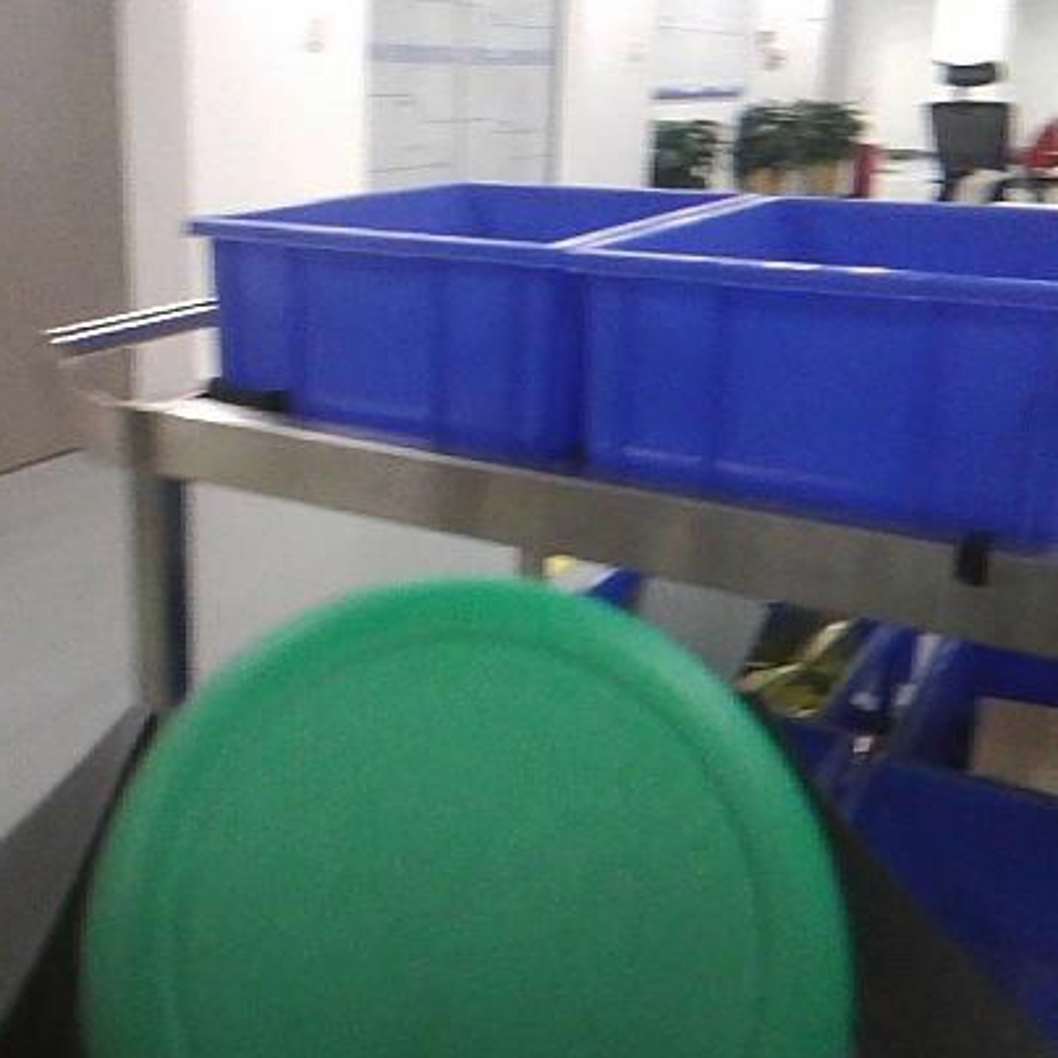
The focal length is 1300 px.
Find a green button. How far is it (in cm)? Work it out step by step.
Position in the image: (467, 855)
Edge pixels: (98, 861), (831, 861)
Apparent size = 831 - 98 = 733 px
Physical size ≈ 4.7 cm
Depth = focal length · physical size / apparent size = 1300 · 4.7 / 733 = 8.3 cm
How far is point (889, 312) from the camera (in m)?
0.81
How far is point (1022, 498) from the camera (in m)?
0.79
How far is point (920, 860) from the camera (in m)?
1.21
